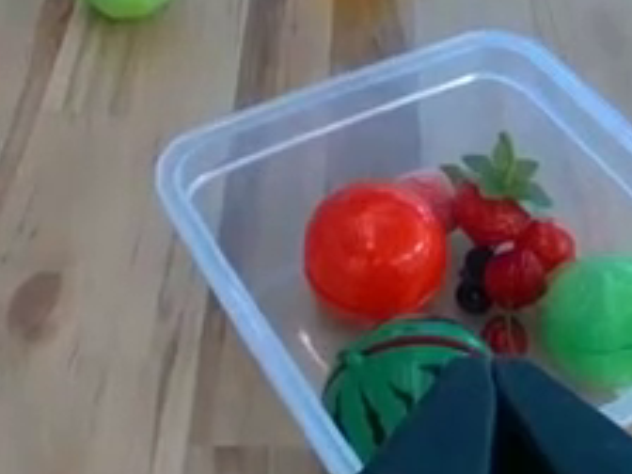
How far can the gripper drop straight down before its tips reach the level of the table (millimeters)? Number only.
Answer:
219
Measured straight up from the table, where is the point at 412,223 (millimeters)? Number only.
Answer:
50
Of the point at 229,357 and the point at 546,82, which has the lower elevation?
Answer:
point at 229,357
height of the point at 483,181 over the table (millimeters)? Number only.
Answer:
48
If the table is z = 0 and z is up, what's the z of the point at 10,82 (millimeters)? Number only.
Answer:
0
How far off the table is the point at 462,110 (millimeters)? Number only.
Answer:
27
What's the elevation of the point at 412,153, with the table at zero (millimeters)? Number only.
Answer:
16
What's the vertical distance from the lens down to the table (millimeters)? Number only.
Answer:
312
